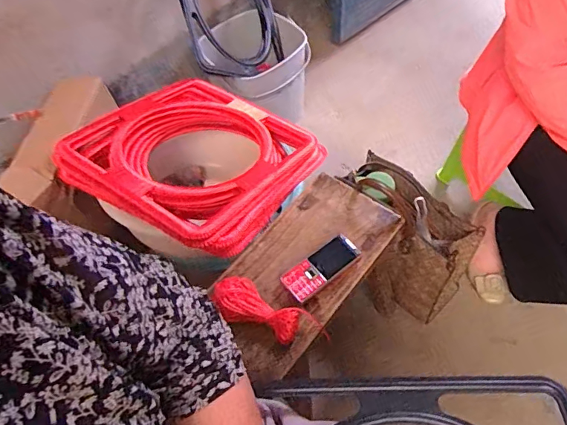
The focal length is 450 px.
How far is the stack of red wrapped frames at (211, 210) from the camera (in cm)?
84.4
